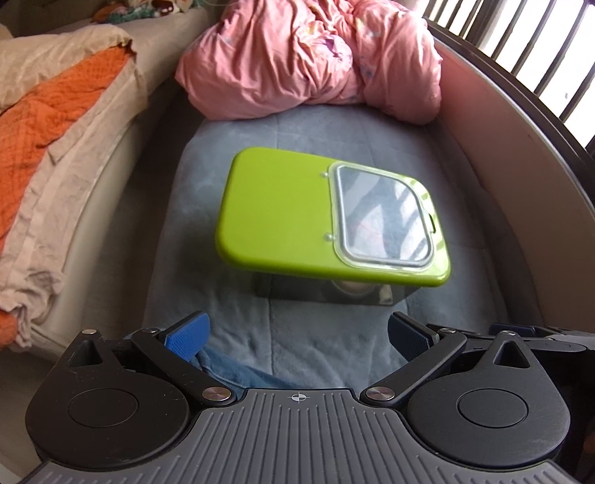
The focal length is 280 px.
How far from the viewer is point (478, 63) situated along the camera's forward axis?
672 millimetres

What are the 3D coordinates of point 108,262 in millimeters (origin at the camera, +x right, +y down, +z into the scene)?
(-616, 54, 745)

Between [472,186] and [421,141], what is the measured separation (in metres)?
0.267

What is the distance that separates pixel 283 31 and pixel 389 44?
0.340 metres

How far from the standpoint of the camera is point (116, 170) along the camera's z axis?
76.5 centimetres

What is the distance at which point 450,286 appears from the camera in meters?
0.542

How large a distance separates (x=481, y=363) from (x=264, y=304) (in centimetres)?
41.9

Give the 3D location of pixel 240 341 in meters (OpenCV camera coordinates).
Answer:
(-0.091, 0.154, 0.420)

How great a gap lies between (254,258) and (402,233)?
241 mm

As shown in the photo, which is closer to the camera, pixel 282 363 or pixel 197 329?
pixel 197 329

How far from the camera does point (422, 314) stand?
0.502 meters

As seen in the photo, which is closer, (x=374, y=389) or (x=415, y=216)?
(x=374, y=389)

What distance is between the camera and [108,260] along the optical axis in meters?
0.748

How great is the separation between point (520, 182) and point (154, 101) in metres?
1.347

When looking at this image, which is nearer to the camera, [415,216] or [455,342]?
[455,342]

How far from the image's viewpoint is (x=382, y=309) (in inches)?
19.93

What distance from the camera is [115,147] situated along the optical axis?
0.716 m

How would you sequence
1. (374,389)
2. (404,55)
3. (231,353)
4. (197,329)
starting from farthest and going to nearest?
1. (404,55)
2. (231,353)
3. (197,329)
4. (374,389)

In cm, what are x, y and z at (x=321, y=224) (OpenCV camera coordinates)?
(3.4, -3.1, 39.5)

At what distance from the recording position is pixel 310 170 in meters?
0.450

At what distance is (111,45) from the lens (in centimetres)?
52.6

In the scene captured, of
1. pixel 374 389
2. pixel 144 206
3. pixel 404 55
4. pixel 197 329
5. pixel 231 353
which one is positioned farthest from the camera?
pixel 144 206

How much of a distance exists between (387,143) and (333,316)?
60.0cm
